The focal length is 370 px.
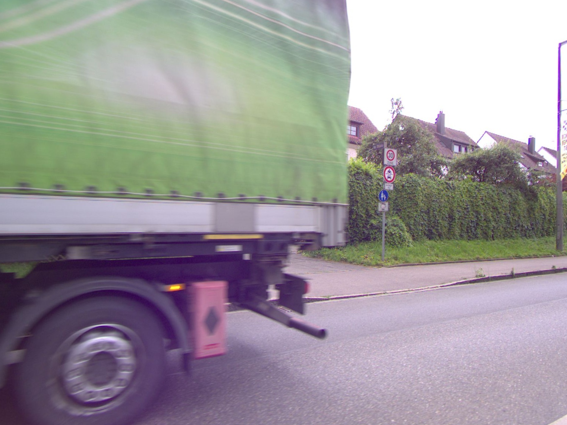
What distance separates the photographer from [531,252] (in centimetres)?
1829

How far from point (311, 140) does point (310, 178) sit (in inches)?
14.0

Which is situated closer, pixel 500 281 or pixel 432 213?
pixel 500 281

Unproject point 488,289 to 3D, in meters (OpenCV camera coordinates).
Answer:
(5.07, 1.84, 9.27)

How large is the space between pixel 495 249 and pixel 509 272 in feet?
18.6

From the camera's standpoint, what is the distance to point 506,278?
11318 millimetres

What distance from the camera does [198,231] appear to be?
2898mm

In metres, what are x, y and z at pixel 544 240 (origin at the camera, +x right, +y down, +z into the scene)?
(14.88, 1.56, 21.53)

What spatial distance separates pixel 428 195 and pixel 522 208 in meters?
8.38

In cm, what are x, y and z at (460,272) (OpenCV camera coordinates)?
(548, 179, 1157)

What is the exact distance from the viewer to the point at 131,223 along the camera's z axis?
2574 millimetres

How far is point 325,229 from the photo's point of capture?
3.61 meters

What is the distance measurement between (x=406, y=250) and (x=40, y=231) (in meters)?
13.9

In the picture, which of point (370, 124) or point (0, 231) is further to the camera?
point (370, 124)

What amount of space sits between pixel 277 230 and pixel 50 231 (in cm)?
177

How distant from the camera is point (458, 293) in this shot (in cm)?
873

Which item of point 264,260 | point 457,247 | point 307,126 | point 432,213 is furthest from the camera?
point 432,213

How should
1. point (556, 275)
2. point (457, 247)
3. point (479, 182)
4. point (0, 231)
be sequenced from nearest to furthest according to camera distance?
point (0, 231), point (556, 275), point (457, 247), point (479, 182)

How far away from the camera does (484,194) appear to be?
20.0 metres

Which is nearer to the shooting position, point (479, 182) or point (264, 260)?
point (264, 260)

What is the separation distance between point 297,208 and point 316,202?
232mm

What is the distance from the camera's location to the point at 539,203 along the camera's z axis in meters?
23.0

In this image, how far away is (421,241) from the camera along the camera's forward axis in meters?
16.2
